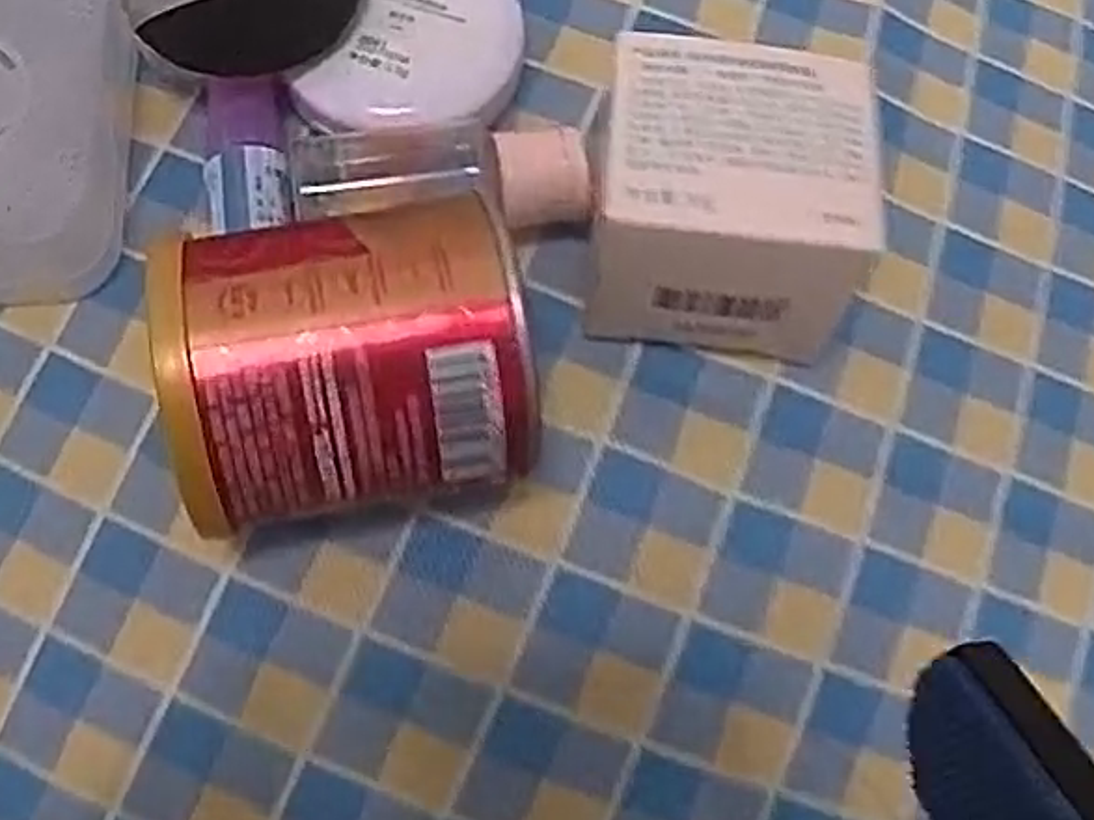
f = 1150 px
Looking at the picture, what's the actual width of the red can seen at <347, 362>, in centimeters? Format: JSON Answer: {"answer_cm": 6.0}
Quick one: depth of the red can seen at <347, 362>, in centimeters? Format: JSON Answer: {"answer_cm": 18.4}
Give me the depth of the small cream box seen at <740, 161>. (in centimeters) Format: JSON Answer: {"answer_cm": 20.0}
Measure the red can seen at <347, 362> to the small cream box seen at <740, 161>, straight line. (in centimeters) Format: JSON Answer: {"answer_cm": 7.9}
